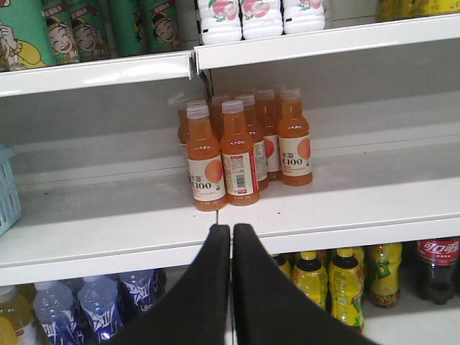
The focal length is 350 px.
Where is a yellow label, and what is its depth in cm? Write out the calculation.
Pixel: (384, 255)
Edge pixels: (369, 274), (397, 274)
Apparent span = 397 - 369 = 28 px
True span ≈ 5.7 cm
Depth = focal length × true span / apparent span = 350 × 5.7 / 28 = 71.2 cm
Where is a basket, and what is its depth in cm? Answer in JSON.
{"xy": [10, 208], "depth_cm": 70.2}
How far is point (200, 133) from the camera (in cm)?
63.8
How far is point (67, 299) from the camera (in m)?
0.695
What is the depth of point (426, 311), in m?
0.756
